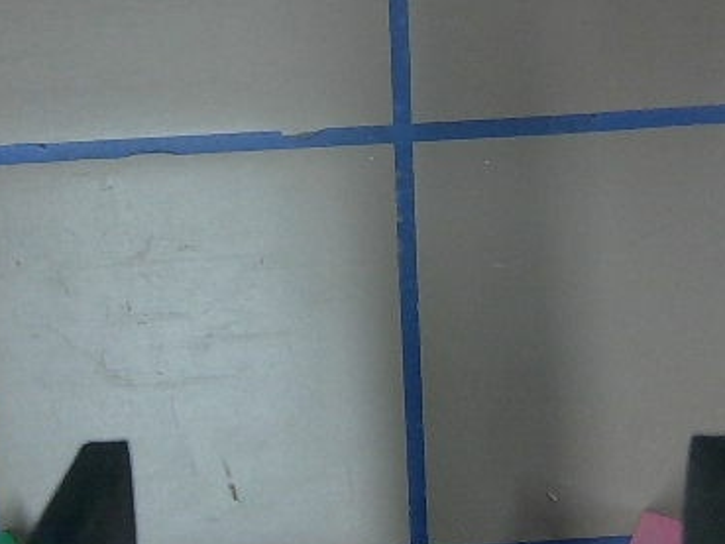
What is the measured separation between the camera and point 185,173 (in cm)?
47.9

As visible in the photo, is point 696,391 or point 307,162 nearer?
point 307,162

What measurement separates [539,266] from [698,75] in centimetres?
12.9

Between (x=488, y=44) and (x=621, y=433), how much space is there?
8.88 inches

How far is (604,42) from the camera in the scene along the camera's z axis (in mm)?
473

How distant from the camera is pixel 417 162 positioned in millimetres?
482

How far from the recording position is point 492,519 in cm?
52.4

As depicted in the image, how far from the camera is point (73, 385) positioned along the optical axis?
500mm

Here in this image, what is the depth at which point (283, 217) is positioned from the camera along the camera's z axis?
19.11 inches

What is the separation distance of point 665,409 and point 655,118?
16.0cm

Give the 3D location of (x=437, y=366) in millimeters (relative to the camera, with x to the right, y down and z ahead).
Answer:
(41, 51, 505)

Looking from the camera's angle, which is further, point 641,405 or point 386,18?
point 641,405

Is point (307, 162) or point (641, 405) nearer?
point (307, 162)

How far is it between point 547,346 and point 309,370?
0.426ft

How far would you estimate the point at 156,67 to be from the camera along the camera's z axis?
467 millimetres

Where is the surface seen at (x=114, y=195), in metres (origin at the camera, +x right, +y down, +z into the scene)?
(-0.130, -0.040, 0.480)

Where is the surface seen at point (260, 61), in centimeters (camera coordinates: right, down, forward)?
(-5.3, -10.8, 46.9)

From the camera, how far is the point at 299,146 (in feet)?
1.569

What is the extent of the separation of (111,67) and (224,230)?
0.102 m

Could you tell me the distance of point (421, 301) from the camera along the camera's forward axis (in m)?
0.497

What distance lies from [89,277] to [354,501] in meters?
0.191
